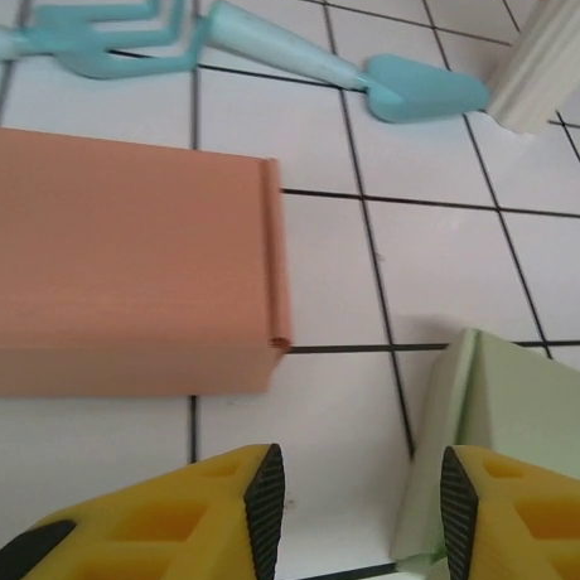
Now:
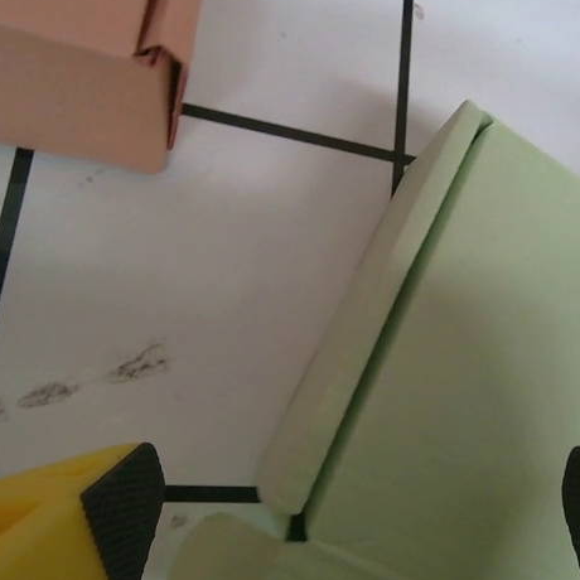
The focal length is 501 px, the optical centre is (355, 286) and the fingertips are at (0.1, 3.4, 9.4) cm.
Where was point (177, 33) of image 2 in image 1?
[285, 329]
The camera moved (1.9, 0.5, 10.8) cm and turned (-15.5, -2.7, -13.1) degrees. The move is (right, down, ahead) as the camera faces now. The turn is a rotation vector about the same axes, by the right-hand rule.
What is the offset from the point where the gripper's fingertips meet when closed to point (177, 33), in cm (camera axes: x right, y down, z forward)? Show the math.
Same point in image 1: (285, 329)
Lens distortion: small
Corrected for the turn = (285, 329) rotated by (15.5, 2.7, 13.1) degrees = (316, 179)
Parallax in y = 179 - 33 = 146 px
Pixels from centre = 179 - 286 = -107 px
Depth = (focal length * move down - pixels from centre * move ahead) / parallax = (501 * 0.5 - (-107) * 10.8) / 146 = (250.5 - (-1155.6)) / 146 = 1406.1 / 146 = 9.6 cm
Right of the camera = (x - centre x) * depth / focal length = (177 - 355) * 9.6 / 501 = -3.4 cm
Down from the camera = (y - centre y) * depth / focal length = (33 - 286) * 9.6 / 501 = -4.8 cm
From the fingertips = (right, down, depth) - fingertips = (-3.4, -4.8, 9.6) - (0.1, 3.4, 9.4) = (-3.5, -8.2, 0.2) cm
Between the fingers? no
